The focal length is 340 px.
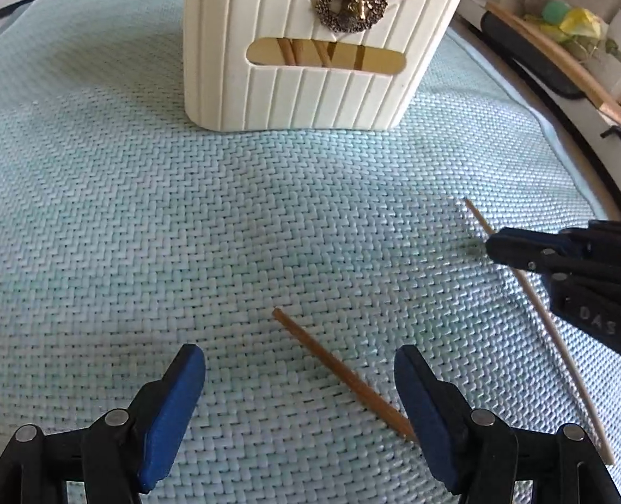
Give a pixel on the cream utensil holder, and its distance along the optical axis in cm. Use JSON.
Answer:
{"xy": [311, 50], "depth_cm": 16.3}

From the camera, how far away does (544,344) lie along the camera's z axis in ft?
0.57

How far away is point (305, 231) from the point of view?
6.84 inches

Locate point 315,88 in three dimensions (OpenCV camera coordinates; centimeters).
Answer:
(0.3, -9.9, 18.7)

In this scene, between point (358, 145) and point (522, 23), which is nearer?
point (358, 145)

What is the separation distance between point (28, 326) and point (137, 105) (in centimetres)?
16.3

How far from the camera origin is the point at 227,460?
111 millimetres

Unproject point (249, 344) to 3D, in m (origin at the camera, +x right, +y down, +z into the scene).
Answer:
(-0.026, 0.040, 0.138)

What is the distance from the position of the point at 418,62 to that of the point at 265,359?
0.20m

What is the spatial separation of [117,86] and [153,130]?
0.07 meters

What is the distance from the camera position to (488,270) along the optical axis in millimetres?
191

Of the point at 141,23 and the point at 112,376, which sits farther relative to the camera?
the point at 141,23

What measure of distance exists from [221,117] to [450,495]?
0.791 ft

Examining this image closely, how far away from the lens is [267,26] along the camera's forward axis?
0.14m

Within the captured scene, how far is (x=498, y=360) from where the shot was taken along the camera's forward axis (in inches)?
6.31

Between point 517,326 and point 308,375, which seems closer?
point 308,375

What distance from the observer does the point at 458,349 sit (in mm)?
158

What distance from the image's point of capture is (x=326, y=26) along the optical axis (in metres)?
0.15

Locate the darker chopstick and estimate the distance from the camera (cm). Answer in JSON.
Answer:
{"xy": [338, 372], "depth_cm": 13.9}
